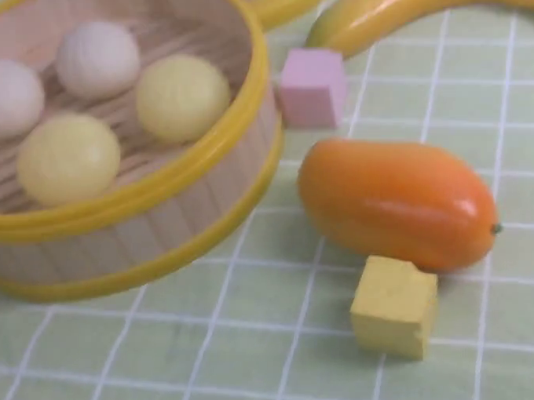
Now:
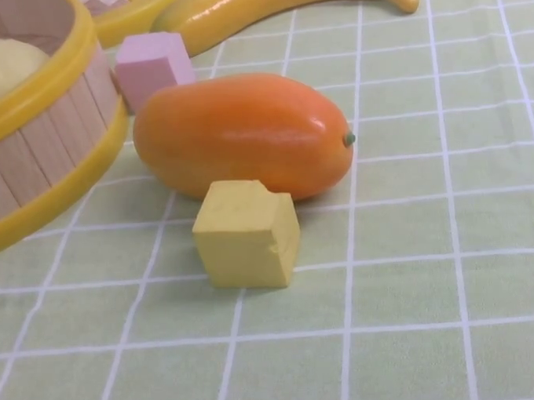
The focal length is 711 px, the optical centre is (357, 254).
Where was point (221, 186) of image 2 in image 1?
[376, 262]
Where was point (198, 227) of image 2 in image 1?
[356, 307]
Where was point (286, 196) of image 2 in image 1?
[432, 278]
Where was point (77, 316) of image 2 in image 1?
[241, 355]
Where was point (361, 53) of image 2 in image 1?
[505, 87]
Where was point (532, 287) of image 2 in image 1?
out of view
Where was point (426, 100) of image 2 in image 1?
out of view
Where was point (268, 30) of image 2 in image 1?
[412, 38]
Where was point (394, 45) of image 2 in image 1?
out of view
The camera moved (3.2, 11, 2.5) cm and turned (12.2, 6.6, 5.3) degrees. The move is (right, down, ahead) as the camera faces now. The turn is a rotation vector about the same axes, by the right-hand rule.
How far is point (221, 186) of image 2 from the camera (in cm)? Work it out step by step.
In image 1: (376, 262)
Lens distortion: small
Without the rotation = (376, 262) rotated by (-12.2, -6.6, -5.3) degrees = (301, 418)
Shift in y = 418 − 186 = 232 px
Pixels from centre = 418 − 254 = 164 px
Depth = (focal length × move down − pixels from centre × move ahead) / shift = (711 × 11 − 164 × 2.5) / 232 = (7821 − 410) / 232 = 7411 / 232 = 31.9 cm
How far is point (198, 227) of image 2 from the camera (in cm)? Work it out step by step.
In image 1: (356, 307)
Lens distortion: small
Without the rotation = (356, 307) rotated by (-12.2, -6.6, -5.3) degrees = (284, 469)
Shift in y = 469 − 227 = 242 px
Pixels from centre = 469 − 254 = 215 px
Depth = (focal length × move down − pixels from centre × move ahead) / shift = (711 × 11 − 215 × 2.5) / 242 = (7821 − 537.5) / 242 = 7283.5 / 242 = 30.1 cm
